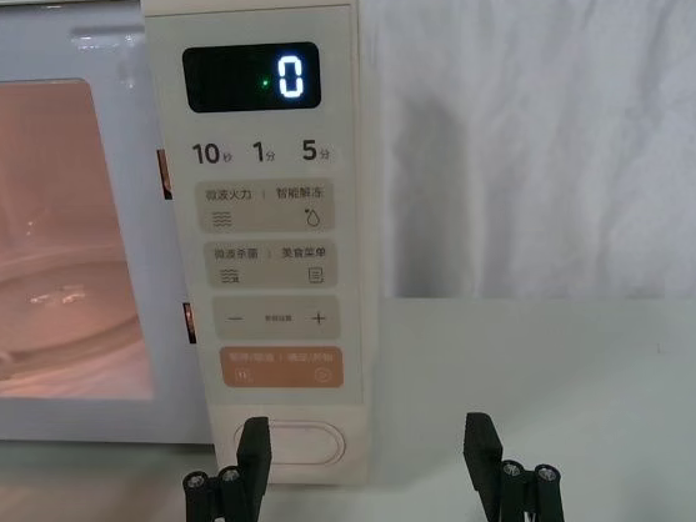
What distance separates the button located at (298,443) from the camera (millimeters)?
The range from the camera to the button located at (298,443) is 251 millimeters.

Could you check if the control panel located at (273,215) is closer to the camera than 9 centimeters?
No.

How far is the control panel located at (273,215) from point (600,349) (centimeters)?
The estimated distance from point (600,349) to the control panel located at (273,215) is 32.2 centimeters.

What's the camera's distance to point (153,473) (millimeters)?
In this image, the depth of point (153,473) is roughly 288 millimeters.

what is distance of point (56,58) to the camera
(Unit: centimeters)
The z-distance from the camera to point (56,58) is 19.0 centimeters.

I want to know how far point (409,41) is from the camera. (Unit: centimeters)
The range from the camera to point (409,41) is 49.5 centimeters.

